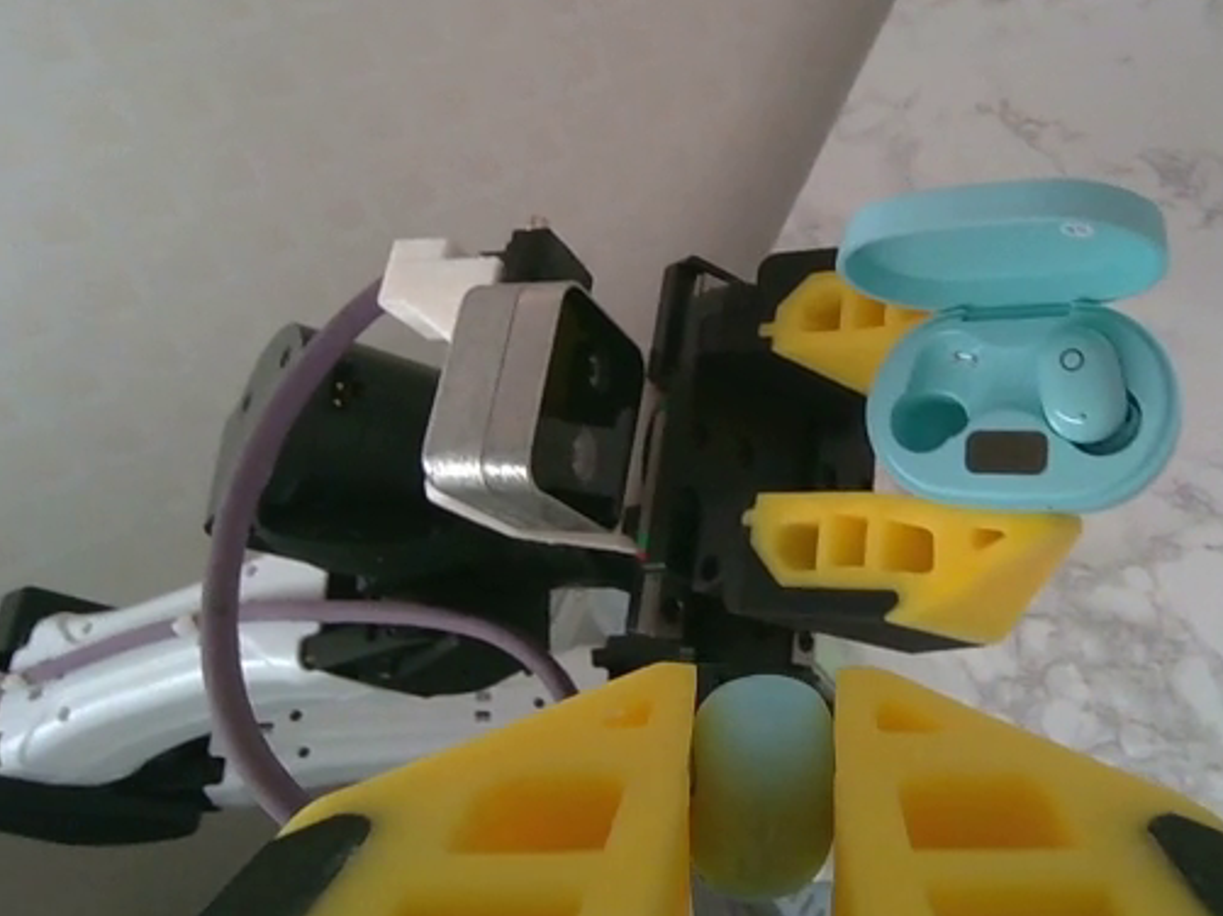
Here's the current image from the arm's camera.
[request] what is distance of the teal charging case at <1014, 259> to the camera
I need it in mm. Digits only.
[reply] 170
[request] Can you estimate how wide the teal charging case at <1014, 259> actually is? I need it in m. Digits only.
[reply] 0.051
